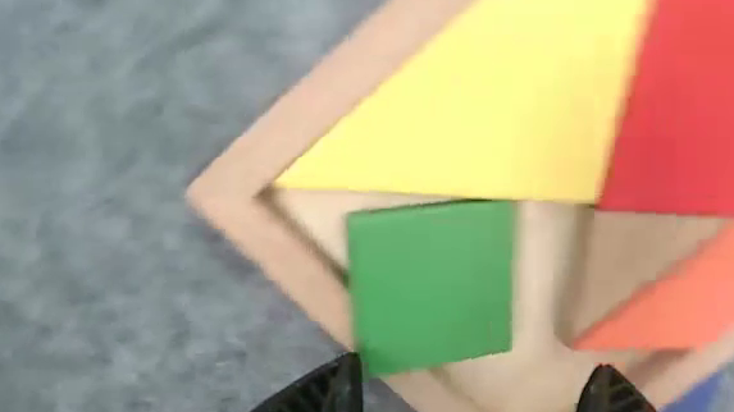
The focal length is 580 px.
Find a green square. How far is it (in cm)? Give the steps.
Position in the image: (431, 284)
Endpoints: (350, 295), (512, 279)
Size in the image = √((512 - 350)² + (295 - 279)²) = 163 px
Real size ≈ 3.7 cm
Distance from the camera = focal length × real size / size in the image = 580 × 3.7 / 163 = 13.2 cm
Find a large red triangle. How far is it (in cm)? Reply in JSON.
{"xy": [729, 101], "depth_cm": 12.3}
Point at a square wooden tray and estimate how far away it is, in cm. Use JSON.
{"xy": [276, 236], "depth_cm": 12.4}
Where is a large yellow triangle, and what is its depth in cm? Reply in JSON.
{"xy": [492, 115], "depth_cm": 11.7}
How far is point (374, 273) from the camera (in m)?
0.126
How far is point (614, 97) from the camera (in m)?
0.119
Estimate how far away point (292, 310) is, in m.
0.134
